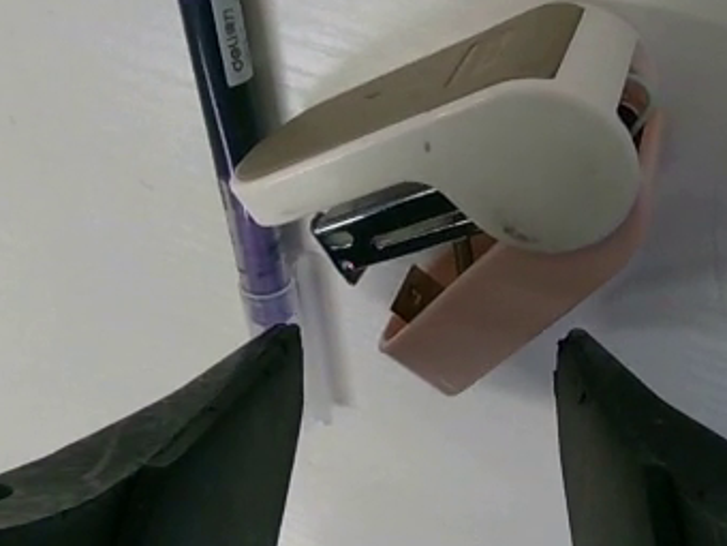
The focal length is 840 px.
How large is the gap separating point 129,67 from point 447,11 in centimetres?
6.3

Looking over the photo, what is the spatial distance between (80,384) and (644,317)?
15.0 cm

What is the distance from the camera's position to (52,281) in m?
0.21

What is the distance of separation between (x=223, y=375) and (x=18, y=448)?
171 mm

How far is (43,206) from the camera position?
7.46 inches

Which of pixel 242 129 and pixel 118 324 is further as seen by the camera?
pixel 118 324

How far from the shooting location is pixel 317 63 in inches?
5.50

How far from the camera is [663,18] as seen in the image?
0.369 feet

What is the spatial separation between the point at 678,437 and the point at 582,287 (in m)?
0.03

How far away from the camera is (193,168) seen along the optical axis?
0.17 meters

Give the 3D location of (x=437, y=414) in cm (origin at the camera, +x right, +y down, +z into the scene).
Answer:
(1.6, 3.0, 18.2)

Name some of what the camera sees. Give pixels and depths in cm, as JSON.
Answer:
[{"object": "small stapler", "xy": [484, 159], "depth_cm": 10.8}]

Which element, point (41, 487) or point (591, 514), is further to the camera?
point (591, 514)

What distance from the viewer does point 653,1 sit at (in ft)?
0.37

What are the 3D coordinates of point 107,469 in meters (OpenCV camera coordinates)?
(-0.025, 0.020, 0.088)

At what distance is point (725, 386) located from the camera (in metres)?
0.15

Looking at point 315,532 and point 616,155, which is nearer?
point 616,155

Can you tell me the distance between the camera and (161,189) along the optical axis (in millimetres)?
172
